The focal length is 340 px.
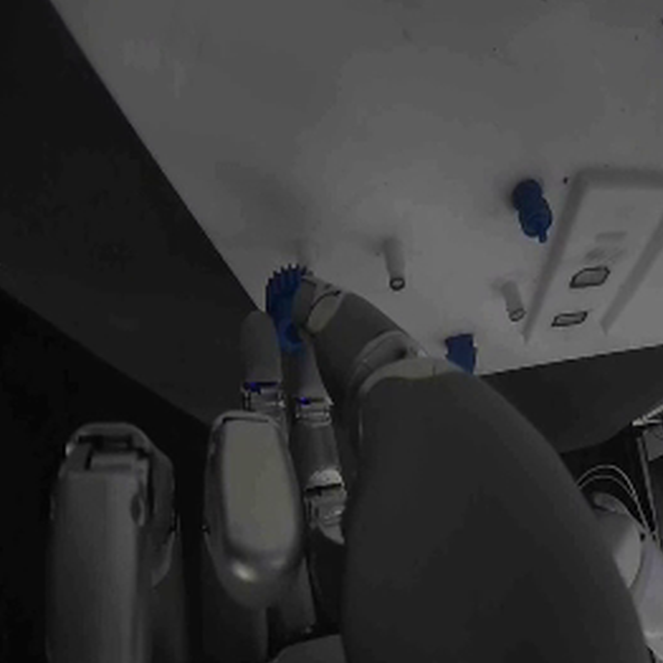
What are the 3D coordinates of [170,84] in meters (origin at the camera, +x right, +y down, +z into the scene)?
(-0.051, -0.064, 0.095)

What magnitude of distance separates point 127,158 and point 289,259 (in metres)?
0.077

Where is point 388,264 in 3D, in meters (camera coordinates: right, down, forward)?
(0.025, -0.024, 0.150)

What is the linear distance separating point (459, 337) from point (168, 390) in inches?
8.30

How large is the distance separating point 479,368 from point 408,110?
0.612ft

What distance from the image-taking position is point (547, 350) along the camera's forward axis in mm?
233

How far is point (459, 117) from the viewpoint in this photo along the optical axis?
10.8 cm

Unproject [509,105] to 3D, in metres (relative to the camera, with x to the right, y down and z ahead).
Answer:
(0.058, -0.067, 0.102)

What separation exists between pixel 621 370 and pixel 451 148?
305mm

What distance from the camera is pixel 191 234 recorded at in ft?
0.473

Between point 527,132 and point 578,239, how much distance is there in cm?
5.7

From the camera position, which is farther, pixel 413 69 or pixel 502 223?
pixel 502 223

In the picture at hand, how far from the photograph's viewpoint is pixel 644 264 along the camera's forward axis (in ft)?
0.469

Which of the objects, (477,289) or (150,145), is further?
(477,289)

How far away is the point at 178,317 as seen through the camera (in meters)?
0.185

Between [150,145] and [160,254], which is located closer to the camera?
[150,145]

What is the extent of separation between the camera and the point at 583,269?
5.99 inches

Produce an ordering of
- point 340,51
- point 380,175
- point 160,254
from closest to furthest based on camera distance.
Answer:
point 340,51
point 380,175
point 160,254

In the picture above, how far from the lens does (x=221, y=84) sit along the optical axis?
0.098 meters

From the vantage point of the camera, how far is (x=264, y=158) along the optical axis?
0.392 feet

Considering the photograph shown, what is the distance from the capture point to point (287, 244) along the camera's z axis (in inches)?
5.93

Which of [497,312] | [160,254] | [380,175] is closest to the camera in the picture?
[380,175]
